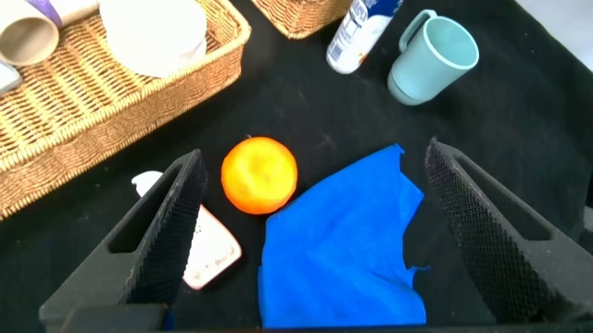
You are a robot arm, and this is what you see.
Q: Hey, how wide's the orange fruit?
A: I'd estimate 0.070 metres.
